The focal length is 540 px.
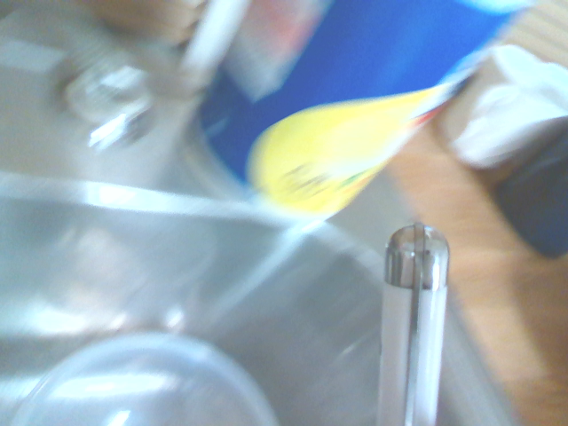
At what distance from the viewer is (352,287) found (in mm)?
315

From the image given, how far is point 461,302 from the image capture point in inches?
14.27

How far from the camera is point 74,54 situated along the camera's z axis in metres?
0.301

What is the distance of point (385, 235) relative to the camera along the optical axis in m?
0.359

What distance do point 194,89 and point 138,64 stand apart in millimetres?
37

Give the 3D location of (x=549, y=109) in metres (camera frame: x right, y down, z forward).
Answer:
(0.234, -0.092, 0.477)

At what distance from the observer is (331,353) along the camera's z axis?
0.280 m

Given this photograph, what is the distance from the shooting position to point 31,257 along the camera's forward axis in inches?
8.87

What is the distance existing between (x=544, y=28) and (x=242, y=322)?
0.540 m

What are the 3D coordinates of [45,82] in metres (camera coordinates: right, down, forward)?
(-0.123, -0.068, 0.280)

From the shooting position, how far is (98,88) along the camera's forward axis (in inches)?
11.62

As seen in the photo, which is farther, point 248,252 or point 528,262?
point 528,262

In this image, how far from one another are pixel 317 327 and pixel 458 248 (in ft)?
0.525

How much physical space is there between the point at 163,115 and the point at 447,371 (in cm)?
22.4

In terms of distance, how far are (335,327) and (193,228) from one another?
0.093 meters

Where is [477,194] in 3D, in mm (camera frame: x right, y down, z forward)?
(165, -17, 459)

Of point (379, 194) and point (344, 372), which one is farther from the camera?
point (379, 194)

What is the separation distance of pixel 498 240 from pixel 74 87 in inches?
12.92

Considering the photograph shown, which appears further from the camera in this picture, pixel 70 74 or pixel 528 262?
pixel 528 262

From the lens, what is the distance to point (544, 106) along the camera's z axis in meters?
0.477

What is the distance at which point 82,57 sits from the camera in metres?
0.304
